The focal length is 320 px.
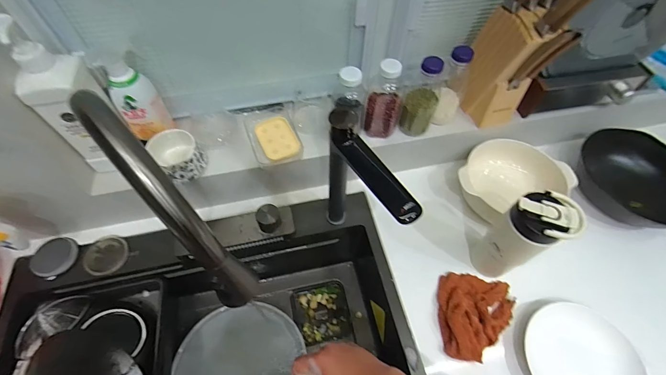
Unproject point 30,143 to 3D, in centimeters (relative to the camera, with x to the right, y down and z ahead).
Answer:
(-48.1, -7.0, 51.2)

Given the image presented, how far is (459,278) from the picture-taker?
2.089ft

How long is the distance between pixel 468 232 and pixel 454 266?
8.0 centimetres

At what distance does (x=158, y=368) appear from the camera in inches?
22.92

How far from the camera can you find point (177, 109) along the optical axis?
26.61 inches

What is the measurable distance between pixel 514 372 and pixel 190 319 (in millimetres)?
719

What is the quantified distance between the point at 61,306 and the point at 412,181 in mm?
762

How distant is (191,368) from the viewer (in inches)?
28.48

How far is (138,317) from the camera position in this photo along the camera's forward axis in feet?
2.01

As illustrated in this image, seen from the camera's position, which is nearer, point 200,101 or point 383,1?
point 383,1

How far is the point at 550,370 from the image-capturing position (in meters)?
0.57

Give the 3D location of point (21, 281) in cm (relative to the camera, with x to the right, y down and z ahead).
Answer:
(-63.3, 19.0, 65.4)

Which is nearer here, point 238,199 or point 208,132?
point 208,132

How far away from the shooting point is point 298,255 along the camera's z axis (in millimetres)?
874

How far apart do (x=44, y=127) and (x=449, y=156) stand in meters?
0.79

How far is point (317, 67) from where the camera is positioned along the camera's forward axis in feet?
2.18

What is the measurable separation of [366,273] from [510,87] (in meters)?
0.54

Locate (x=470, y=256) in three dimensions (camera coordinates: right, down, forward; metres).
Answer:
(0.290, 0.146, 0.679)

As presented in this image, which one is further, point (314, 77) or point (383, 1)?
point (314, 77)

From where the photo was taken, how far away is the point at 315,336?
785mm

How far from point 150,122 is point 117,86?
0.260 feet
